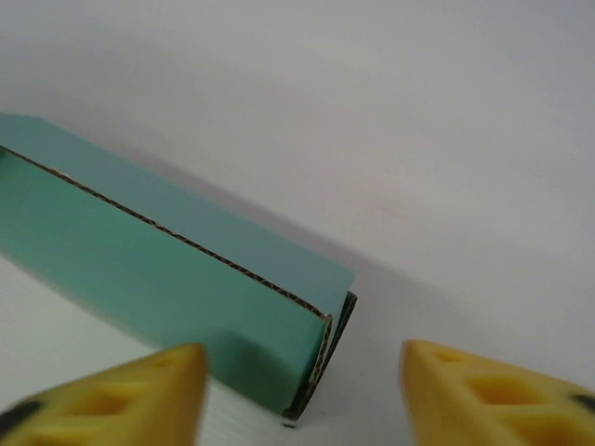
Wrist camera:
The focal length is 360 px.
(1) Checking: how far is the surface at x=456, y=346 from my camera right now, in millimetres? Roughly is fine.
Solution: 210
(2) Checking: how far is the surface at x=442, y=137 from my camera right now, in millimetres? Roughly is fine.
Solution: 299
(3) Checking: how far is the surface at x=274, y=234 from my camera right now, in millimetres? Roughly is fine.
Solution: 237
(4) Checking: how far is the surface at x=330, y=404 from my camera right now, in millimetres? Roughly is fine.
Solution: 191
